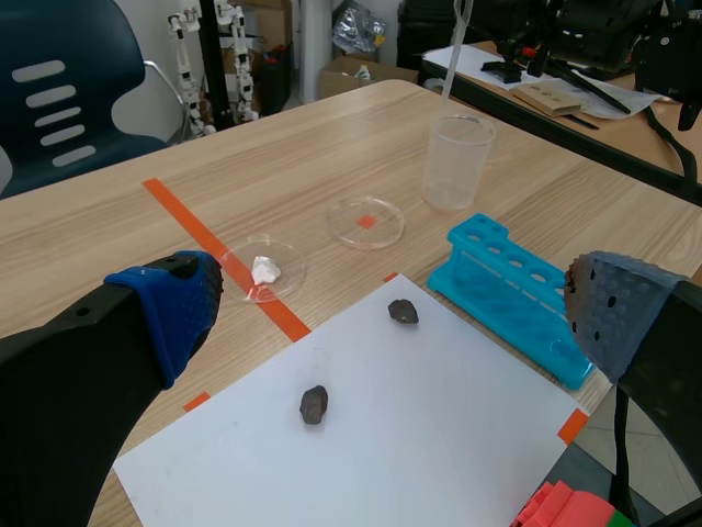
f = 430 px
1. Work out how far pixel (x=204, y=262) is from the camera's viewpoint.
~108 mm
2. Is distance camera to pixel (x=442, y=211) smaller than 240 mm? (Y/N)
N
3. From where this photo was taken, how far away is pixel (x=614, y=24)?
~331 mm
